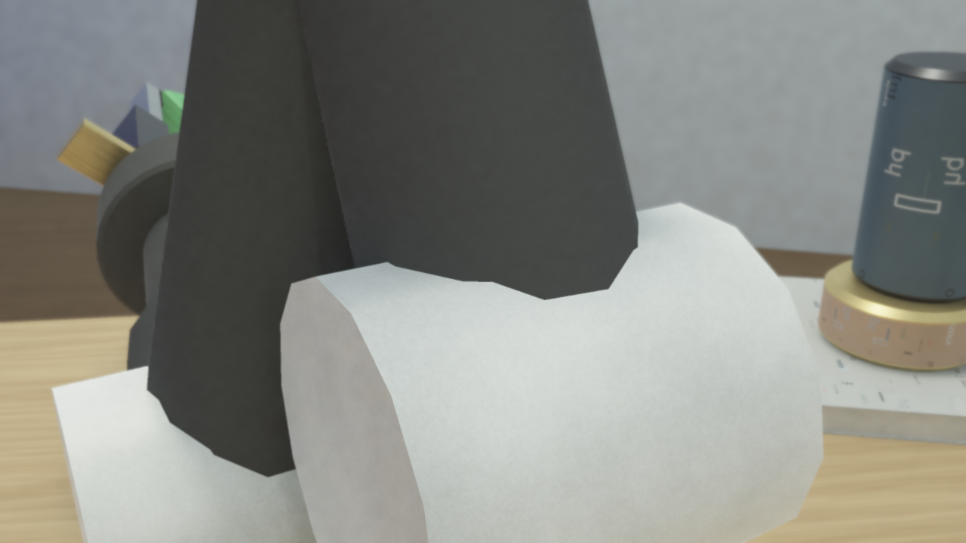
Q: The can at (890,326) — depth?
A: 19.2 in
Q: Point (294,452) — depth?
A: 8.8 in
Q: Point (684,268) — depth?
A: 7.5 in
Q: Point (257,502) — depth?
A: 9.3 in
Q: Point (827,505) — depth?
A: 16.4 in
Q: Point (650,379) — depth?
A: 6.8 in
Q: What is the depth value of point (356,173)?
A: 7.4 in
